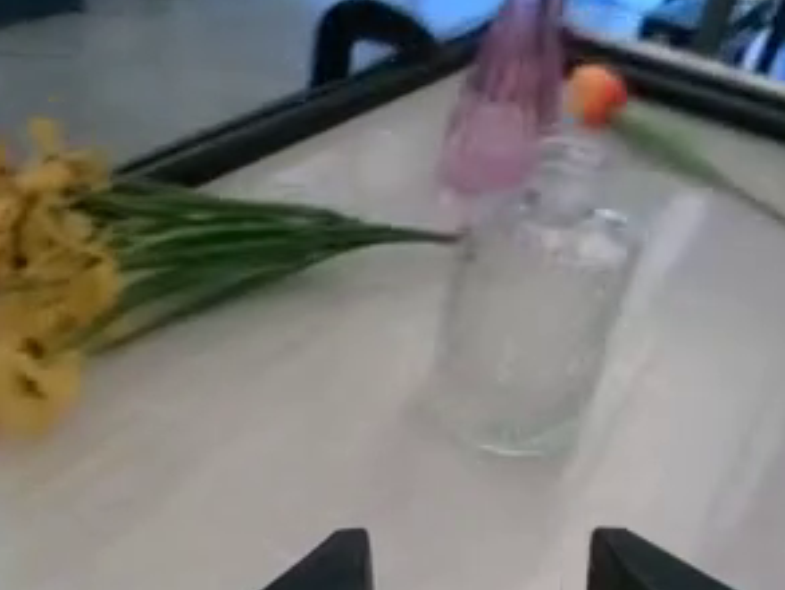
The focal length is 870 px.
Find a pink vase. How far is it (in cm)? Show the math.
Position in the image: (513, 87)
Opposite edges: (481, 53), (561, 84)
Span in the image = sqrt((561 - 481)^2 + (84 - 53)^2) = 86 px
Real span ≈ 4.7 cm
Distance from the camera = focal length * real span / span in the image = 870 * 4.7 / 86 = 47.5 cm
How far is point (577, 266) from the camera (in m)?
0.28
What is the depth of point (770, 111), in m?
0.68
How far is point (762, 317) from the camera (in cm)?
44.0
